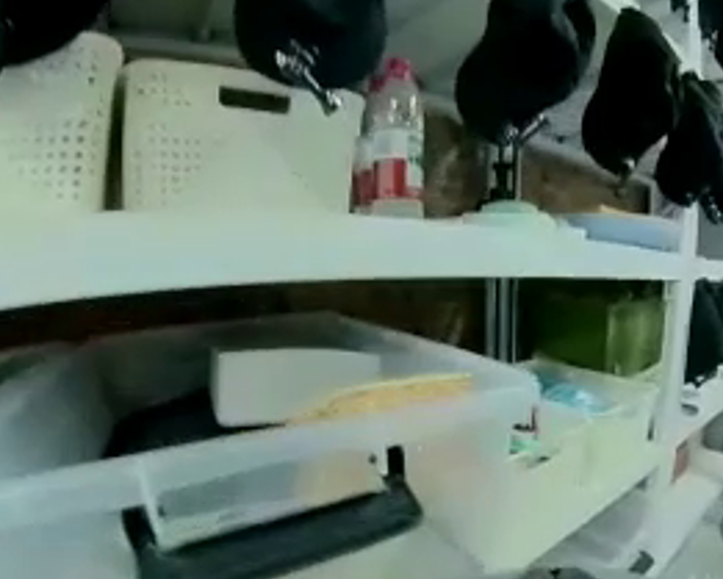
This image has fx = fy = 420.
**Question:** how far between the point at 317,367 and the point at 502,170
In mm, please. Just the number.
**Answer:** 438

**Question:** how far between the point at 677,483 and the point at 583,267
In mm, please. Just the number.
**Answer:** 1193

**Question:** how far between the point at 361,527 and the point at 461,425
In mm, please. Just the number.
**Answer:** 106

